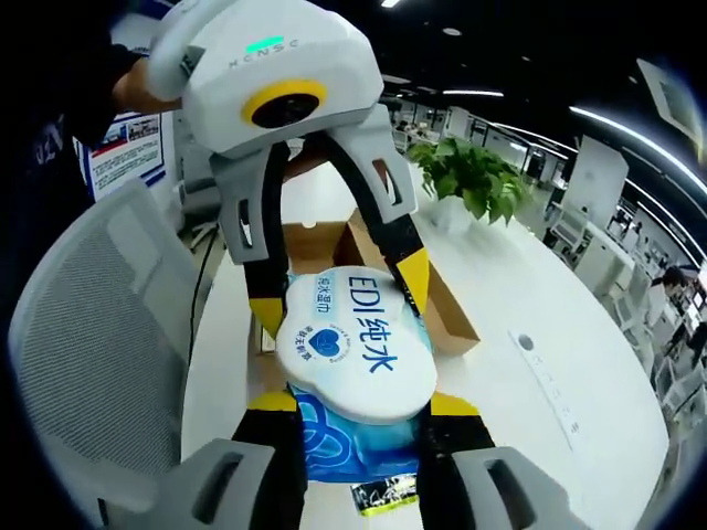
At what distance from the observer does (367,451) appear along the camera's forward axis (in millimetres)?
78

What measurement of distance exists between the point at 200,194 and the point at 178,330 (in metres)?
1.97

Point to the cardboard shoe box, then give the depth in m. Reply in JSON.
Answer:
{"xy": [442, 309], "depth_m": 0.394}

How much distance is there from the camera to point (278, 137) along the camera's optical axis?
0.08m

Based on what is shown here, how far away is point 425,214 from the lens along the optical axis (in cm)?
78.2

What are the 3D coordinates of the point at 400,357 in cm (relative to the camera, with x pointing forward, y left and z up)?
(9.8, -1.5, -3.2)

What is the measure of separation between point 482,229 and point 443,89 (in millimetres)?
6175

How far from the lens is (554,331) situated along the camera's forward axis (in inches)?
16.23

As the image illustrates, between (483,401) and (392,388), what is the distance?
29.4 centimetres

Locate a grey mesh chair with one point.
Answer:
(88, 331)

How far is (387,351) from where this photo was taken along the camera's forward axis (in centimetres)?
9.9

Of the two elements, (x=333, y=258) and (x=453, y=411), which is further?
(x=333, y=258)

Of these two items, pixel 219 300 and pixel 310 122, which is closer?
pixel 310 122

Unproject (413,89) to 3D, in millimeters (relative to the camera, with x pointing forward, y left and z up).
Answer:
(4598, -1307, 5235)

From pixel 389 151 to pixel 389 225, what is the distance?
0.132 ft

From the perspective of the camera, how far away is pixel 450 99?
4479 mm

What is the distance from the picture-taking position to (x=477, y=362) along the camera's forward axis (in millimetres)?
340

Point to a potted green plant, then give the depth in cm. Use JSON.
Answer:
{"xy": [475, 177], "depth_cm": 54.0}

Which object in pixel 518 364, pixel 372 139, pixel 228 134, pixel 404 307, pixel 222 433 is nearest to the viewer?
pixel 228 134

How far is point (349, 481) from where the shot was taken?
0.252 ft

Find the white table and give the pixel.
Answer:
[574, 364]
